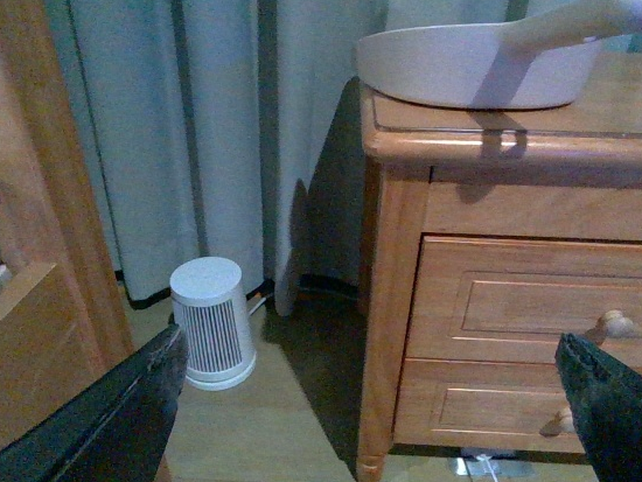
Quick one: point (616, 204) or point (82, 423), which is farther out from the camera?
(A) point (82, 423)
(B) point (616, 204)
(B)
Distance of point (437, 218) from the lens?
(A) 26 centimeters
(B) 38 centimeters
(B)
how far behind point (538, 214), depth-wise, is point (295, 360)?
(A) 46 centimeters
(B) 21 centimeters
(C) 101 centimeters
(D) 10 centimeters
(A)
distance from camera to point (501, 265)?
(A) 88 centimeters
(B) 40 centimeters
(B)
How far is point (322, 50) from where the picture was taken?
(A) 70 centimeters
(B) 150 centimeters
(A)
